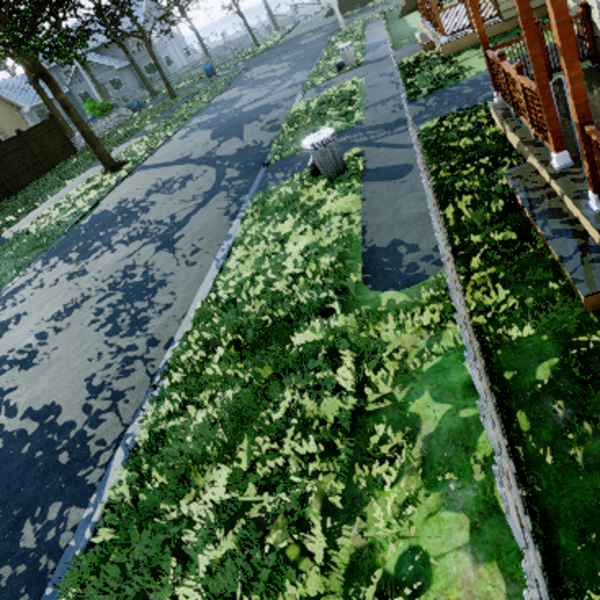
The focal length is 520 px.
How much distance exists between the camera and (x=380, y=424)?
15.9ft

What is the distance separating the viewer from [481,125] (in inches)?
347

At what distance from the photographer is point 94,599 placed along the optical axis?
5.17 meters

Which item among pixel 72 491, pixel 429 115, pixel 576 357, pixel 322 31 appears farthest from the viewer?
pixel 322 31

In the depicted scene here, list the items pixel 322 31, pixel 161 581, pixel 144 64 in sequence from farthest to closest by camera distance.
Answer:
pixel 144 64 > pixel 322 31 > pixel 161 581

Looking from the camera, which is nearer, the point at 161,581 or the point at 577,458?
the point at 577,458

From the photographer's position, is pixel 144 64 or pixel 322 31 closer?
pixel 322 31

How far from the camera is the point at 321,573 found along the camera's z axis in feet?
13.7

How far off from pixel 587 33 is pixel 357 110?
730 centimetres

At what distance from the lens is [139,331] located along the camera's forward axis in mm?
8887

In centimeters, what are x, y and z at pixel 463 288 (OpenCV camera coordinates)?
(179, -14, 554)

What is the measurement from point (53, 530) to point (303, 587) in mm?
3062

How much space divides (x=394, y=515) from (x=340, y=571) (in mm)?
490

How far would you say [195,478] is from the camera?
5.37 metres

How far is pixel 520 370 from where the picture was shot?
4309 mm

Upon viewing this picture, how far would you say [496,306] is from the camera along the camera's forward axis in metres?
5.12

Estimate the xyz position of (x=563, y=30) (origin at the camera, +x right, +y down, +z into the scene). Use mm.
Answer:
(2231, -2285, 3858)

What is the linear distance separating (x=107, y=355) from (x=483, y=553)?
666 centimetres

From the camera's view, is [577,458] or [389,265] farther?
[389,265]

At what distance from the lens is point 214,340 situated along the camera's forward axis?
23.9 ft

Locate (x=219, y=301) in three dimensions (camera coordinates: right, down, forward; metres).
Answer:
(-1.16, -0.05, 8.43)

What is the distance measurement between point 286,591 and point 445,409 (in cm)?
173

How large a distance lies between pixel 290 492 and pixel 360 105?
12.0m
